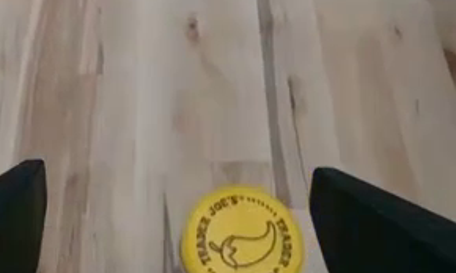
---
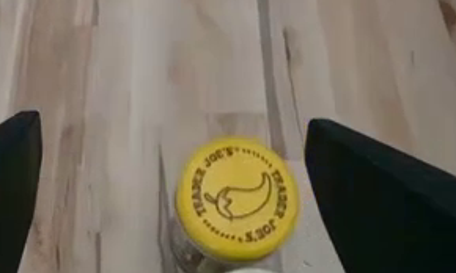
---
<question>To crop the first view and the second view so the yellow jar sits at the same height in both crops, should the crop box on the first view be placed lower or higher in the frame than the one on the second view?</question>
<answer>lower</answer>
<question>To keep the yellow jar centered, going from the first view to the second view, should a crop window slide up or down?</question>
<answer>up</answer>
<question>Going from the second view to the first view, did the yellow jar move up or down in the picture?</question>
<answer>down</answer>
